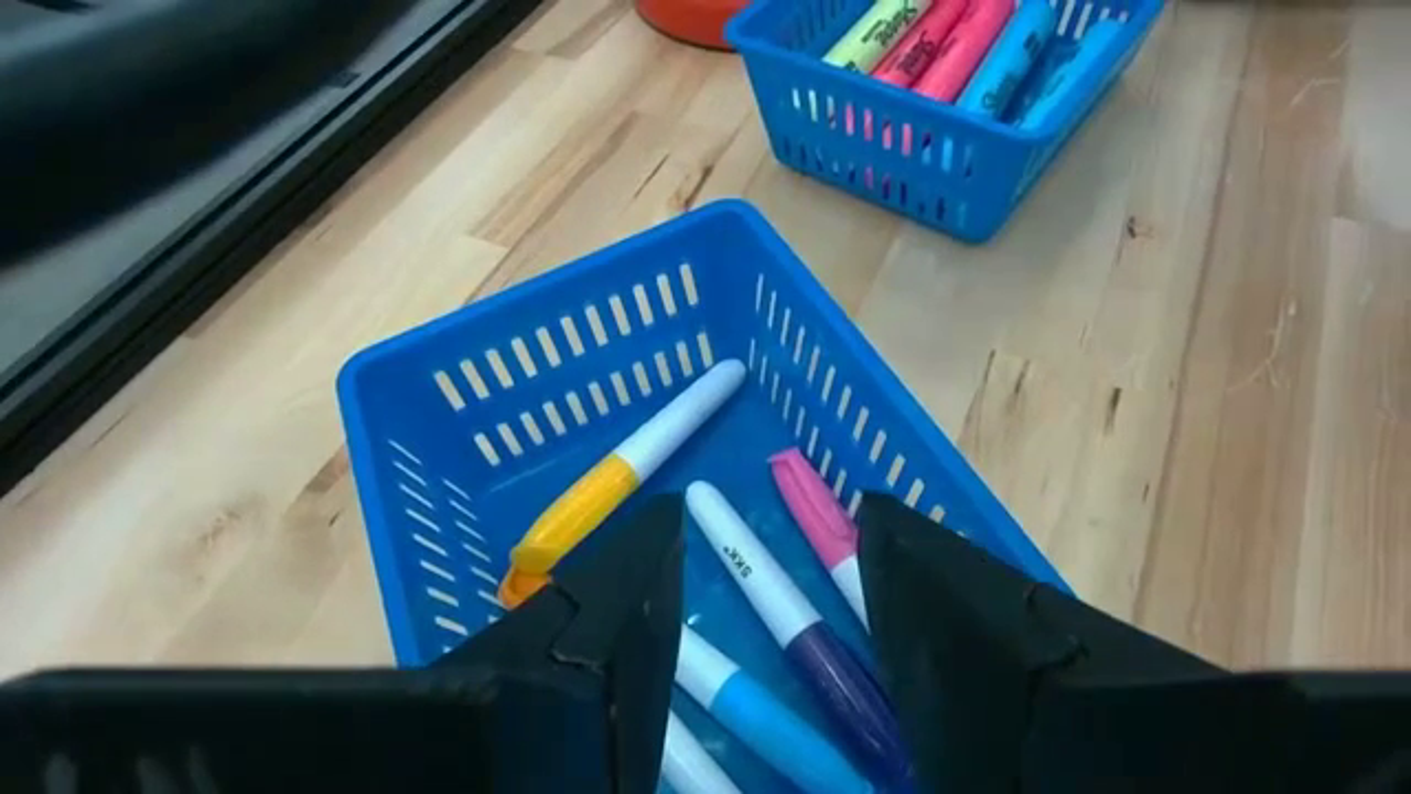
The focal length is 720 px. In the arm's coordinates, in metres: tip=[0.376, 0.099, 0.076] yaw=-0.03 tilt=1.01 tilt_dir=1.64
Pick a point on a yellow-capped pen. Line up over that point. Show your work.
Yellow-capped pen: pixel (605, 486)
Spot straight below the gripper: (798, 669)
Offset right in the picture ≈ -0.047 m
Offset up in the picture ≈ 0.047 m
Picture right, in the arm's axes = (cos(yaw), sin(yaw)) = (cos(-0.03), sin(-0.03)) = (1.000, -0.030)
Picture up, in the arm's axes = (-sin(yaw), cos(yaw)) = (0.030, 1.000)
Move = offset right * picture right + offset up * picture up = -0.047 * (1.000, -0.030) + 0.047 * (0.030, 1.000) = (-0.046, 0.048) m
New position = tip + move = (0.376, 0.099) + (-0.046, 0.048) = (0.330, 0.147) m
Distance to move = sqrt((-0.046)^2 + 0.048^2) = 0.066 m
Lined up already (within 0.02 m)? 0.066 >= 0.02, so no
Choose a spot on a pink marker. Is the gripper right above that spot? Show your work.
Pink marker: pixel (830, 530)
Spot straight below the gripper: (798, 669)
Offset right in the picture ≈ 0.010 m
Offset up in the picture ≈ 0.033 m
Picture right, in the arm's axes = (cos(yaw), sin(yaw)) = (cos(-0.03), sin(-0.03)) = (1.000, -0.030)
Picture up, in the arm's axes = (-sin(yaw), cos(yaw)) = (0.030, 1.000)
Move = offset right * picture right + offset up * picture up = 0.010 * (1.000, -0.030) + 0.033 * (0.030, 1.000) = (0.011, 0.033) m
New position = tip + move = (0.376, 0.099) + (0.011, 0.033) = (0.387, 0.132) m
Distance to move = sqrt(0.011^2 + 0.033^2) = 0.035 m
Lined up (within 0.02 m)? 0.035 >= 0.02, so no
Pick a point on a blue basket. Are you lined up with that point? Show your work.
Blue basket: pixel (957, 190)
Spot straight below the gripper: (798, 669)
Offset right in the picture ≈ 0.062 m
Offset up in the picture ≈ 0.143 m
Picture right, in the arm's axes = (cos(yaw), sin(yaw)) = (cos(-0.03), sin(-0.03)) = (1.000, -0.030)
Picture up, in the arm's axes = (-sin(yaw), cos(yaw)) = (0.030, 1.000)
Move = offset right * picture right + offset up * picture up = 0.062 * (1.000, -0.030) + 0.143 * (0.030, 1.000) = (0.066, 0.141) m
New position = tip + move = (0.376, 0.099) + (0.066, 0.141) = (0.442, 0.240) m
Distance to move = sqrt(0.066^2 + 0.141^2) = 0.156 m
Lined up (within 0.02 m)? 0.156 >= 0.02, so no
